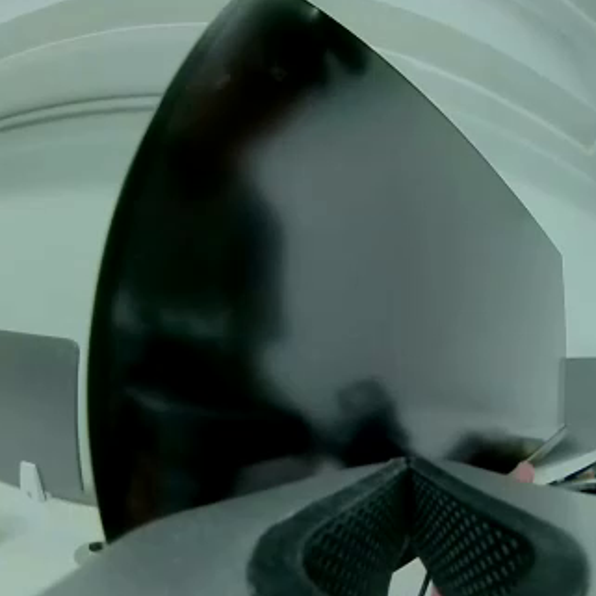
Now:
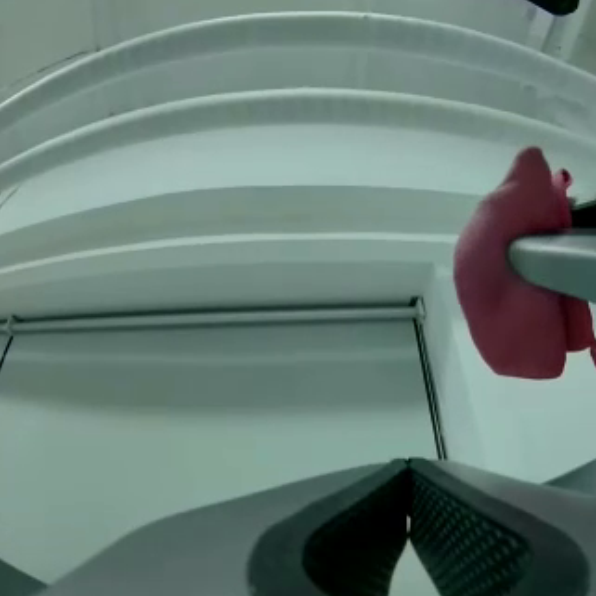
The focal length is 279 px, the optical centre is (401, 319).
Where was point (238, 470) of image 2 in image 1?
hidden
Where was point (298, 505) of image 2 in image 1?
on the gripper
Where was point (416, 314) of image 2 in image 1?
hidden
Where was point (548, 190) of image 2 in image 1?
moved
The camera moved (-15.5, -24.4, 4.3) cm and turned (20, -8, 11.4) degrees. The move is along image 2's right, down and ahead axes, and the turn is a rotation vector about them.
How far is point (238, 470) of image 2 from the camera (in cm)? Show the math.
In image 1: hidden, so can't triangulate
Estimated depth ≈ 57.9 cm
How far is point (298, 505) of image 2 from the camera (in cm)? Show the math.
In image 1: it moves with the camera, so can't triangulate
Estimated depth ≈ 6.8 cm
